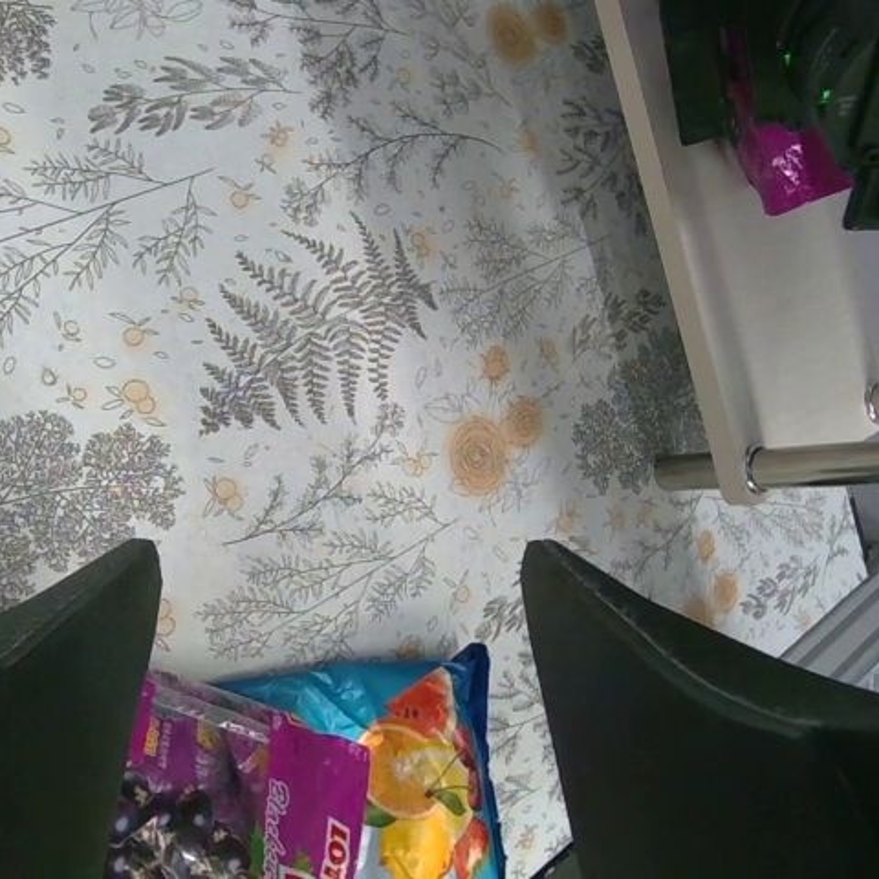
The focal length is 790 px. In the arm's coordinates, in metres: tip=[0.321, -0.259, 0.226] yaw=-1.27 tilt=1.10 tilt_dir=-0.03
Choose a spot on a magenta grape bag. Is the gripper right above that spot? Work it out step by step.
Magenta grape bag: at (246, 786)
Where the gripper would land: (74, 545)
Offset right in the picture: about 0.047 m
Offset up in the picture: about -0.086 m
Picture right, in the arm's axes = (cos(yaw), sin(yaw)) = (cos(-1.27), sin(-1.27)) = (0.296, -0.955)
Picture up, in the arm's axes = (-sin(yaw), cos(yaw)) = (0.955, 0.296)
Move = offset right * picture right + offset up * picture up = 0.047 * (0.296, -0.955) + (-0.086) * (0.955, 0.296) = (-0.068, -0.070) m
Goal = tip + move = (0.321, -0.259) + (-0.068, -0.070) = (0.253, -0.329) m
Length of the move = sqrt((-0.068)^2 + (-0.070)^2) = 0.098 m
Lined up (within 0.02 m)? 0.098 >= 0.02, so no
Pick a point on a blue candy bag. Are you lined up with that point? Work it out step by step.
Blue candy bag: at (401, 705)
Where the gripper would land: (74, 545)
Offset right in the picture: about 0.147 m
Offset up in the picture: about -0.075 m
Picture right, in the arm's axes = (cos(yaw), sin(yaw)) = (cos(-1.27), sin(-1.27)) = (0.296, -0.955)
Picture up, in the arm's axes = (-sin(yaw), cos(yaw)) = (0.955, 0.296)
Move = offset right * picture right + offset up * picture up = 0.147 * (0.296, -0.955) + (-0.075) * (0.955, 0.296) = (-0.028, -0.163) m
Goal = tip + move = (0.321, -0.259) + (-0.028, -0.163) = (0.293, -0.422) m
Length of the move = sqrt((-0.028)^2 + (-0.163)^2) = 0.165 m
Lined up (within 0.02 m)? 0.165 >= 0.02, so no
